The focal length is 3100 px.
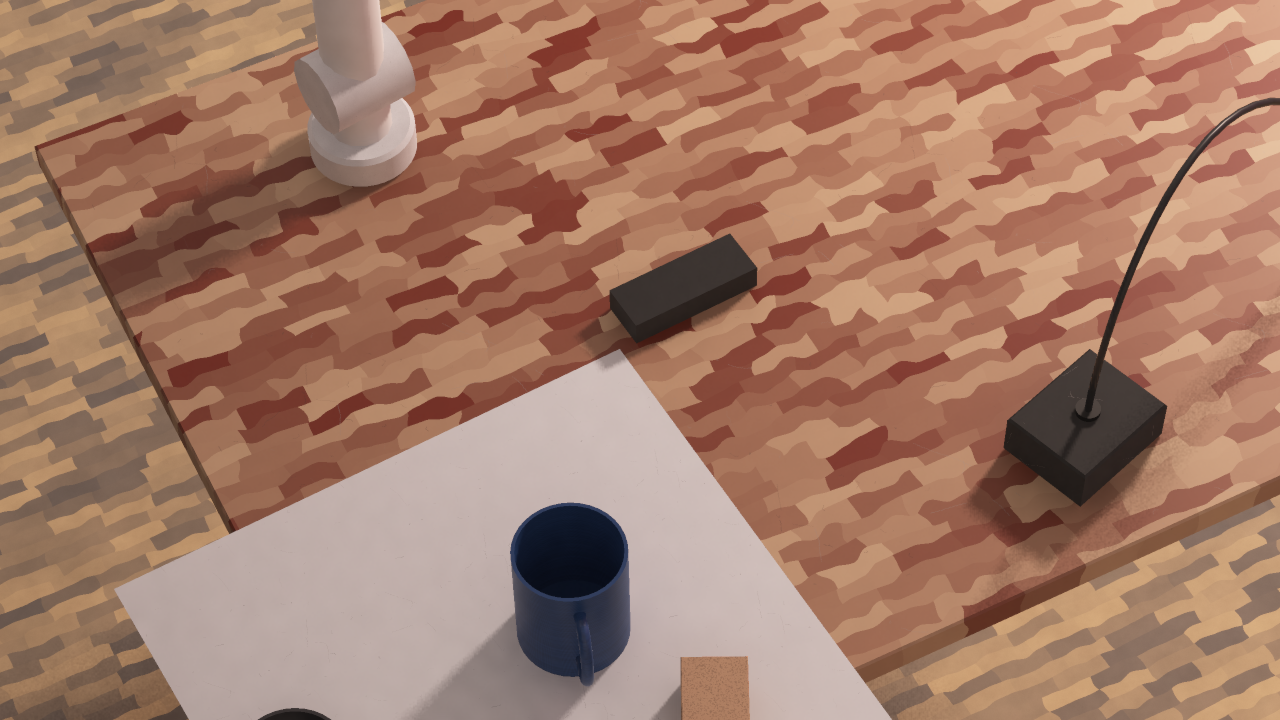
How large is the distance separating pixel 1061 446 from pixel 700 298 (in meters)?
0.338

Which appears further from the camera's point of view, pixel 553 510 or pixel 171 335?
pixel 171 335

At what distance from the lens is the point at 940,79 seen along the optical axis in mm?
2799

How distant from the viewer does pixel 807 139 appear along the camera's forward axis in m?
2.759

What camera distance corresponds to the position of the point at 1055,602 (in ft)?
11.009

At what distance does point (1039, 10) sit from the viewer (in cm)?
284.9

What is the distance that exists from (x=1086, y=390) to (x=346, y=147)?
681 mm

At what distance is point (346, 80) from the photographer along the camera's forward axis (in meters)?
2.642

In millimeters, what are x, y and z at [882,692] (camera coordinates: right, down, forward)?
(258, 353, 3291)

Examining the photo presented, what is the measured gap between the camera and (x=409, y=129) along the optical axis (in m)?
2.726

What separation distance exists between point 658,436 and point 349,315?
0.294 metres

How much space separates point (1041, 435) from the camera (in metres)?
2.509

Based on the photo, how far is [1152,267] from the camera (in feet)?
8.747

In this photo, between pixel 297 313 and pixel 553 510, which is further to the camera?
pixel 297 313

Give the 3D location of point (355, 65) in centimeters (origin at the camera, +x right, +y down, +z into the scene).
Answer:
(-24.2, -25.0, 263.1)

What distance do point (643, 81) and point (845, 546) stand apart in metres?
0.530

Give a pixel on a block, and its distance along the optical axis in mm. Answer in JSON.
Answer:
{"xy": [683, 288], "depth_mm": 2628}
